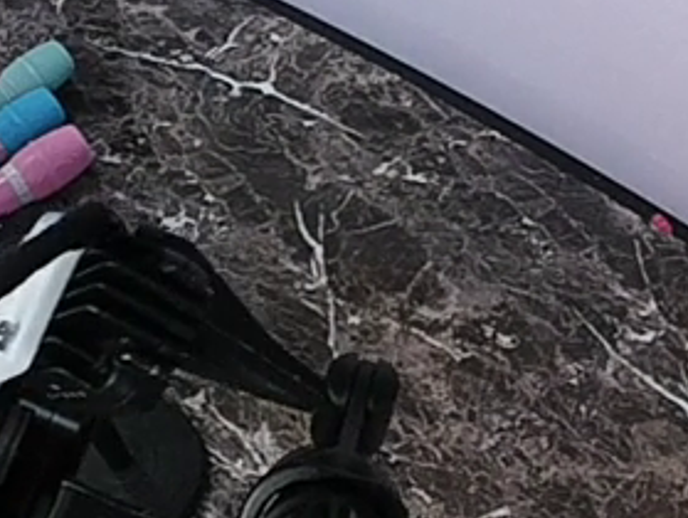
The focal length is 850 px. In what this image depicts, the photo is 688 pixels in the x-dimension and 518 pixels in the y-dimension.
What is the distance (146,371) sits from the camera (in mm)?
177

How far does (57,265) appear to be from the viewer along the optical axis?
0.17 metres

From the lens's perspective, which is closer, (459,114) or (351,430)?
(351,430)

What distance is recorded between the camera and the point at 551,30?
639mm

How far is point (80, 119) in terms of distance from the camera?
0.71 m

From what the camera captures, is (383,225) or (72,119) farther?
(72,119)

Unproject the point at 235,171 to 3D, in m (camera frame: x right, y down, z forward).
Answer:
(-0.087, -0.071, 0.676)

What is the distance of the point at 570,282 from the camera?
62.6 centimetres

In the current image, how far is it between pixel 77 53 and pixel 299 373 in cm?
58.6

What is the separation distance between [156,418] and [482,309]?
0.798 feet

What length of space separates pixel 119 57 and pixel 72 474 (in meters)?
0.59

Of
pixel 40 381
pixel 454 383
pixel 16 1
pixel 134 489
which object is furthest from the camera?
pixel 16 1

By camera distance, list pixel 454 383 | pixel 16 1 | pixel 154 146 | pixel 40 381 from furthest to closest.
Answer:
1. pixel 16 1
2. pixel 154 146
3. pixel 454 383
4. pixel 40 381

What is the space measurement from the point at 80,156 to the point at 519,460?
0.40 meters

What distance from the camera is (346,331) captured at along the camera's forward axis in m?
0.59

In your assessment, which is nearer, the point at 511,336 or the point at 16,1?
the point at 511,336

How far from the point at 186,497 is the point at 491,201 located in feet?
1.08

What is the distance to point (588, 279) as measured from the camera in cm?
62.8

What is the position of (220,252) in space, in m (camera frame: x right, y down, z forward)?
(-0.092, -0.005, 0.630)

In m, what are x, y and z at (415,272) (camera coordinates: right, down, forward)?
(0.053, 0.010, 0.626)

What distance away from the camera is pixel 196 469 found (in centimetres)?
52.4

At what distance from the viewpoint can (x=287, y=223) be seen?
2.129ft

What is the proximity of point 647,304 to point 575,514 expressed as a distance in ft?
0.59
